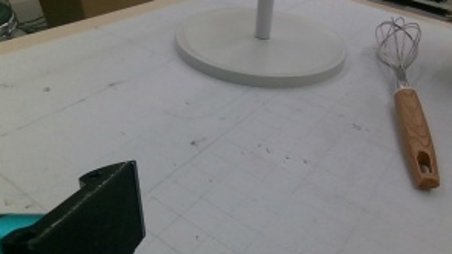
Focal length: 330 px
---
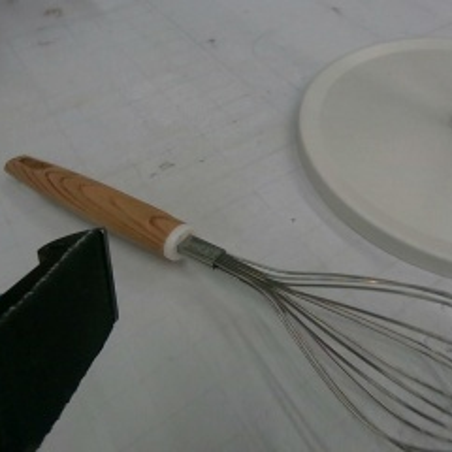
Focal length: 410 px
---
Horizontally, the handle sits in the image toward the left.
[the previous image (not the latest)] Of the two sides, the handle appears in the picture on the right.
